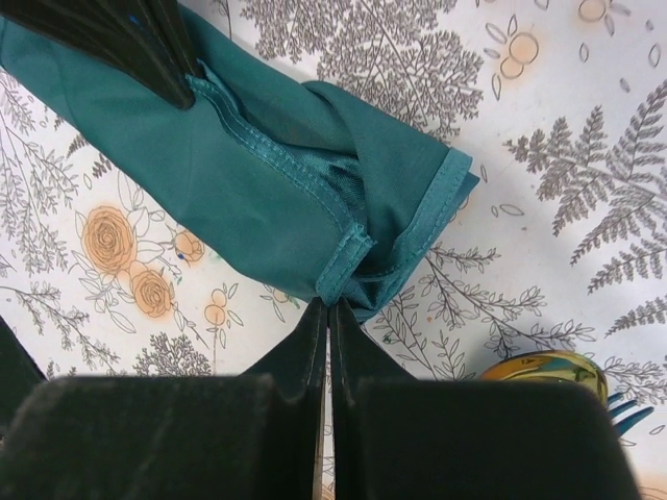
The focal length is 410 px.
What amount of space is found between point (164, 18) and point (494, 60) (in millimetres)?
128

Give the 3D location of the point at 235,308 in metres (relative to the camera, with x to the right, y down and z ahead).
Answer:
(-0.051, 0.028, 0.212)

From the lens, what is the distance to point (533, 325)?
165 millimetres

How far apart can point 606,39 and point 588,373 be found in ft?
0.383

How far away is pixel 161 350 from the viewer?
0.766 feet

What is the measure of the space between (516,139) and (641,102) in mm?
42

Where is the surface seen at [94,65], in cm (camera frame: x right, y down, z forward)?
(-11.5, -9.1, 19.4)

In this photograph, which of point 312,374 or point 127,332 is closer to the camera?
point 312,374

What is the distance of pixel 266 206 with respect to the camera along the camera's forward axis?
0.173 meters

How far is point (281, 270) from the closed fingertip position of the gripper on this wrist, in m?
0.034

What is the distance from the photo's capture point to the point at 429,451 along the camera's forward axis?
3.0 cm

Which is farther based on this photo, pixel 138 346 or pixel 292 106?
pixel 138 346

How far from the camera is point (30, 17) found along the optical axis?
156 mm

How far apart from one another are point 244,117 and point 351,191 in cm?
6.1

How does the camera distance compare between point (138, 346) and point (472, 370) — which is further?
point (138, 346)

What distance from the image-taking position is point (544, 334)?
164 millimetres

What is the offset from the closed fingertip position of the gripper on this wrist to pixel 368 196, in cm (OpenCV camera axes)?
(1.4, -4.1, 0.6)

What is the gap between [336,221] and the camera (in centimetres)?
15.5

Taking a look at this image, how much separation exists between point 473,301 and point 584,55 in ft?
0.329

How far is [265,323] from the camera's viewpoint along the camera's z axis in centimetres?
20.7

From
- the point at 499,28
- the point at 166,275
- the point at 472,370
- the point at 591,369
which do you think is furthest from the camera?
the point at 166,275

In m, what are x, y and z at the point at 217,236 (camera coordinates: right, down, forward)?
(-0.054, -0.008, 0.190)

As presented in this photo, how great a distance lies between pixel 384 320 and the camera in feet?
0.610

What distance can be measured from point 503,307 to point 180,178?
0.510 feet

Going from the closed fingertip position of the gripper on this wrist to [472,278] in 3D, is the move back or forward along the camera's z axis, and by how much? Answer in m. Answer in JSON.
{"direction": "forward", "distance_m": 0.021}

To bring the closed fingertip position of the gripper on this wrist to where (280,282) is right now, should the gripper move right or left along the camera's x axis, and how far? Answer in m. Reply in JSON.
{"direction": "left", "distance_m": 0.021}

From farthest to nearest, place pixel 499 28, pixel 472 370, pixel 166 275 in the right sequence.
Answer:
pixel 166 275 > pixel 472 370 > pixel 499 28
